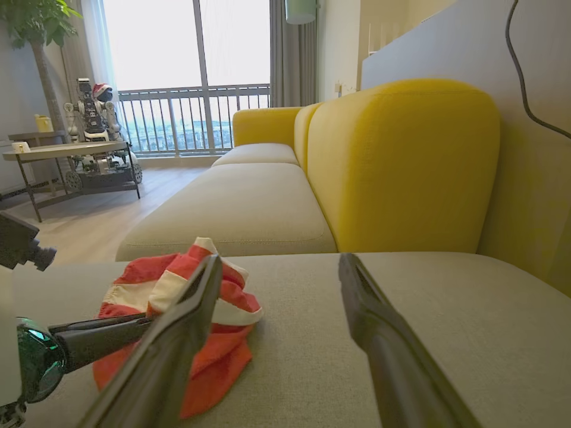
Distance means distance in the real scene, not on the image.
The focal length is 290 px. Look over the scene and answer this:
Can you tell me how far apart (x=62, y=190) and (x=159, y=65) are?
6.779 ft

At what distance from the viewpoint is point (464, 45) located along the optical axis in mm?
764

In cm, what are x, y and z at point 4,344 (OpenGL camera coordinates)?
(-15.6, -7.2, -14.7)

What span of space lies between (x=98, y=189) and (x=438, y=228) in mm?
2805

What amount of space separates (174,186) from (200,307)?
9.729ft

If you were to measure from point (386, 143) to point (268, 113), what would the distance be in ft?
8.074

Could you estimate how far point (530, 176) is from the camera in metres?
0.555

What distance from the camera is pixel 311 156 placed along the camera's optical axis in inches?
56.63

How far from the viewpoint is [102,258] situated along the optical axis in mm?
1399

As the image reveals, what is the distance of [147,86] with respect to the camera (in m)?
3.915

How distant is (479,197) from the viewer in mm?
635

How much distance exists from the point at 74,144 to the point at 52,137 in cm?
34.6

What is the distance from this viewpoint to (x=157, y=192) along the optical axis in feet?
8.736

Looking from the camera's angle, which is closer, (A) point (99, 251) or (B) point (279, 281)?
(B) point (279, 281)

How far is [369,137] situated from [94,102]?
2972 millimetres

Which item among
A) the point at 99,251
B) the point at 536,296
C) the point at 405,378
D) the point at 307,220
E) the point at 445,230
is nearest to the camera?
the point at 405,378

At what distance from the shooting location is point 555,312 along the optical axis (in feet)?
1.207

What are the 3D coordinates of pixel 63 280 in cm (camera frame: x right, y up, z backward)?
(-36.3, -10.9, -45.5)

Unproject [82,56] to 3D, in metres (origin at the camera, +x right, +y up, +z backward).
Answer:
(-2.432, 1.894, -3.517)

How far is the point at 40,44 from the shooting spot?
2880 mm

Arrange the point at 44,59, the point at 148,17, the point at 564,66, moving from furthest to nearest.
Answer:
the point at 148,17 > the point at 44,59 > the point at 564,66

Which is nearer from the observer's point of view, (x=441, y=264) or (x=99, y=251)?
(x=441, y=264)

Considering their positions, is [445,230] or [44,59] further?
[44,59]
